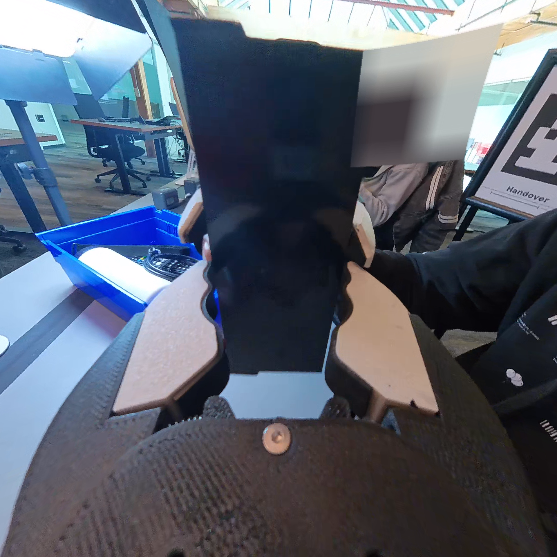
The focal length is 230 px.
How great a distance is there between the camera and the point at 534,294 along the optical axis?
0.29 meters

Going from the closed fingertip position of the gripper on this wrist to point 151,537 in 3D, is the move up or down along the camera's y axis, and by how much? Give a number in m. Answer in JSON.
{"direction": "down", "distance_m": 0.051}

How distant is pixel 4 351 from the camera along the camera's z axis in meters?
0.31

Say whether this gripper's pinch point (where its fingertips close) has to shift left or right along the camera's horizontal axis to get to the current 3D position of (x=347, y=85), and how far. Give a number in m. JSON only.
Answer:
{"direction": "right", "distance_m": 0.025}

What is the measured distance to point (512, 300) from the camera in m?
0.32

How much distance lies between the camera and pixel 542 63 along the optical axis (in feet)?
1.59

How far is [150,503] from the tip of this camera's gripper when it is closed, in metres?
0.12

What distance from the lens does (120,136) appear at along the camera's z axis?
293.3cm

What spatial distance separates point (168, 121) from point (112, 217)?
11.898ft

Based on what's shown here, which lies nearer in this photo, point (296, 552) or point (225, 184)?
point (296, 552)

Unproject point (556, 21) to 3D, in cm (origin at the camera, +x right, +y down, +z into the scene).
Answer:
(460.3, -426.7, 387.3)

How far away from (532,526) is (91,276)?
0.42 m

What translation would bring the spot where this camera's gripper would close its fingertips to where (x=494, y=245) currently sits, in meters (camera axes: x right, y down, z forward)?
(0.303, -0.037, 0.183)

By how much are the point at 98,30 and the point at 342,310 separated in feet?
2.01

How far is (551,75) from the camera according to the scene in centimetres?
47.5

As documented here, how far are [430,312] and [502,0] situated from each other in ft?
22.31

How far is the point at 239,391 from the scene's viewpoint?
30.4cm

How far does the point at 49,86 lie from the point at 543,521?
92.6 centimetres

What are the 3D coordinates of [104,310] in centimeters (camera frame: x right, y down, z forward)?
(-29.5, 5.4, 39.6)

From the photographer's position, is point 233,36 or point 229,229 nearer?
point 233,36

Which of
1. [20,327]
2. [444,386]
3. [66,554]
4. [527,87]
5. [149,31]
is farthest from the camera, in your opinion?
[149,31]

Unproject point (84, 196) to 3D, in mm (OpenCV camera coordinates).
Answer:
(-2297, -969, 2764)

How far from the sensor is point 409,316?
8.8 centimetres

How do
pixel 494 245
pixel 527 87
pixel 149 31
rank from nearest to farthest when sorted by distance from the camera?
pixel 494 245 → pixel 527 87 → pixel 149 31

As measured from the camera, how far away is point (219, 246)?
0.12 metres

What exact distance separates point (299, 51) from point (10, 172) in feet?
8.37
